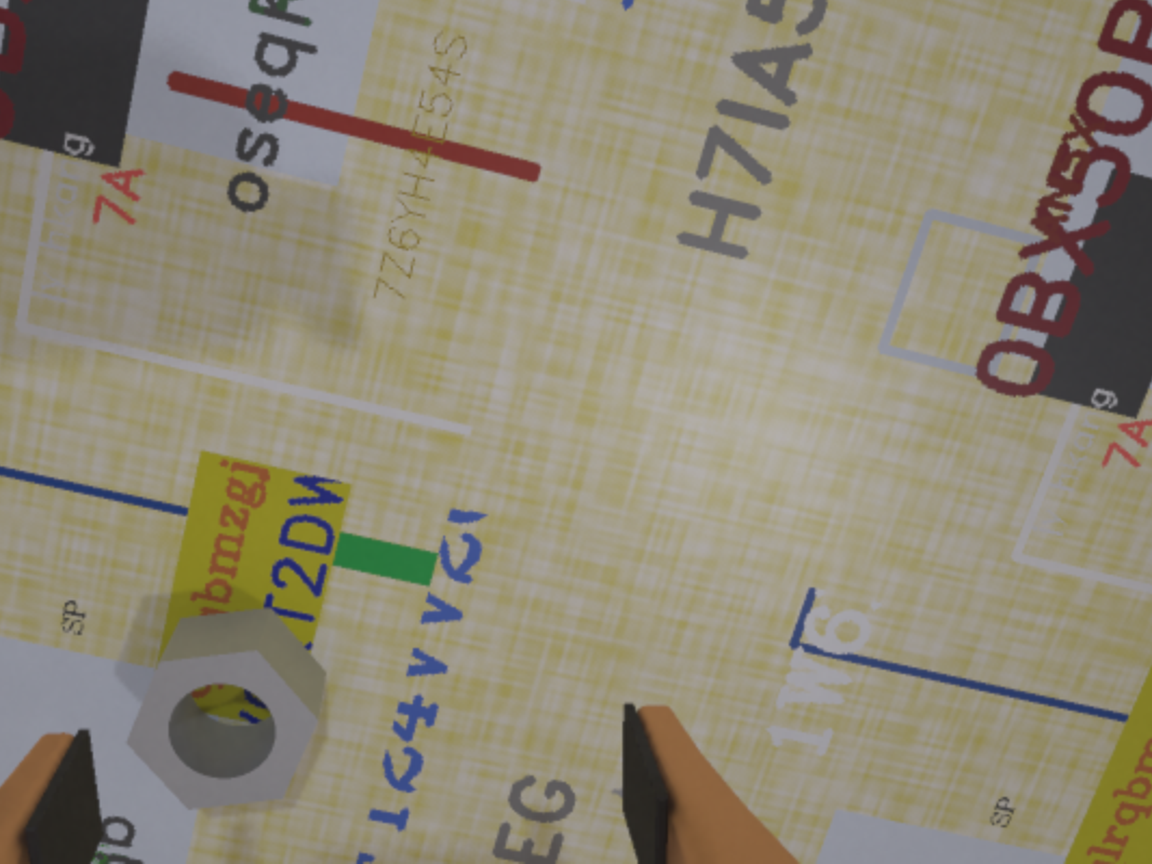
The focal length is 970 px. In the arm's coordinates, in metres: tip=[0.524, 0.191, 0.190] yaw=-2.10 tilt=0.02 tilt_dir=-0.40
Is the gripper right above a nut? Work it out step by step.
Nut: at (212, 746)
Spot straight below the gripper: (388, 468)
Error right in the picture ≈ -0.045 m
Error up in the picture ≈ -0.066 m
Picture right, in the arm's axes = (cos(yaw), sin(yaw)) = (cos(-2.10), sin(-2.10)) = (-0.505, -0.863)
Picture up, in the arm's axes = (-sin(yaw), cos(yaw)) = (0.863, -0.505)
Move = error right × picture right + error up × picture up = -0.045 × (-0.505, -0.863) + (-0.066) × (0.863, -0.505) = (-0.034, 0.072) m
Goal = tip + move = (0.524, 0.191) + (-0.034, 0.072) = (0.490, 0.263) m
Distance to move = √((-0.034)² + 0.072²) = 0.080 m
Lined up (within 0.02 m)? 0.080 ≥ 0.02, so no
